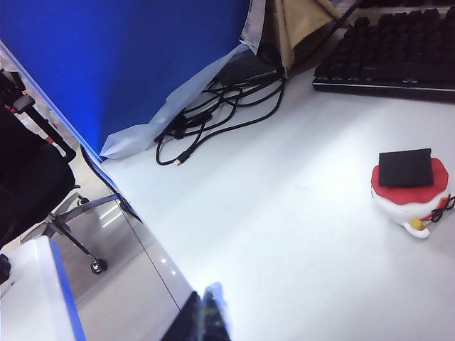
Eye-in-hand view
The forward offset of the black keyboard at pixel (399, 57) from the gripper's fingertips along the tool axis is 32.9 centimeters.
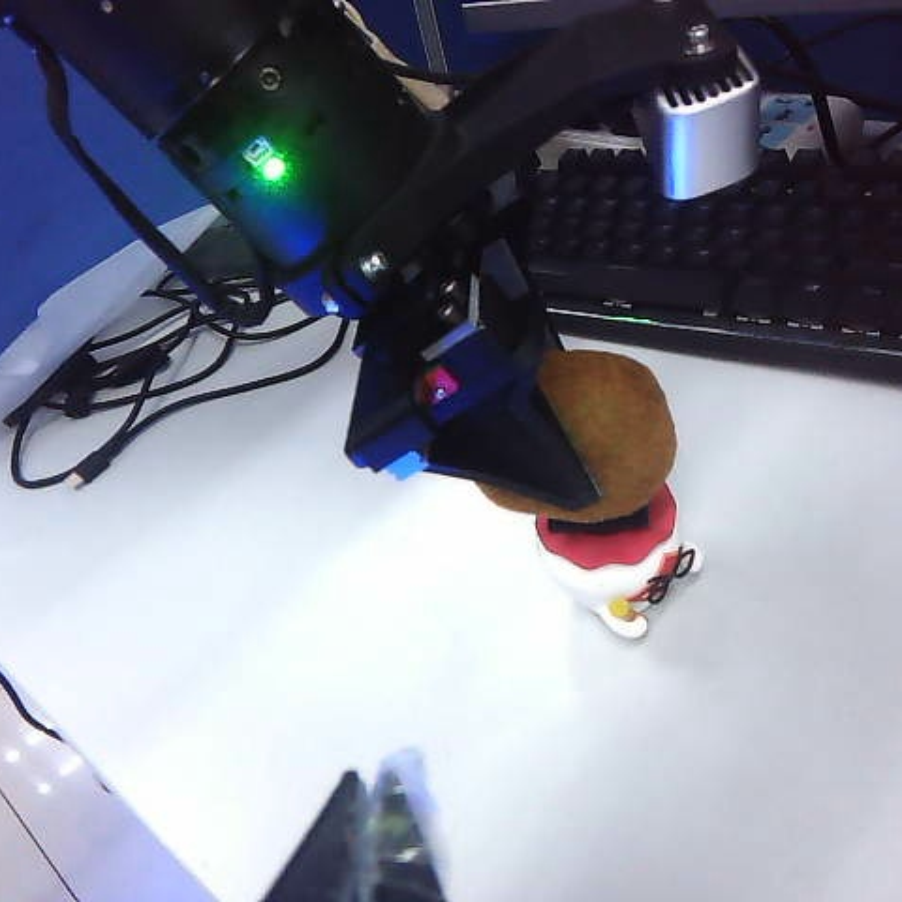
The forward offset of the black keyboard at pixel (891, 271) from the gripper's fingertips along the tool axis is 30.9 centimeters.
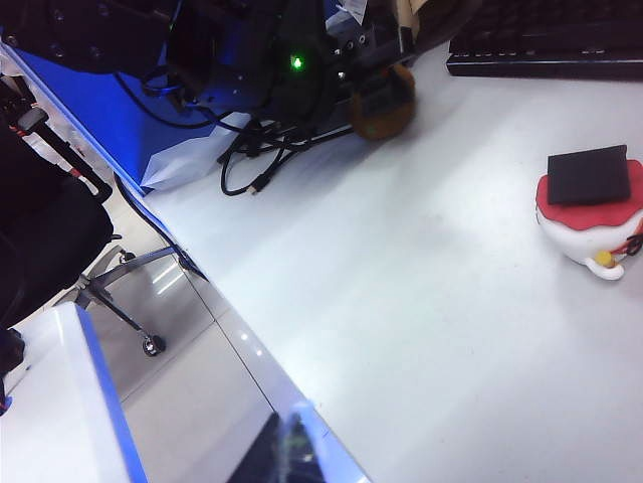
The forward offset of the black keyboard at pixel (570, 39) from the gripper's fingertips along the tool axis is 31.6 centimeters.
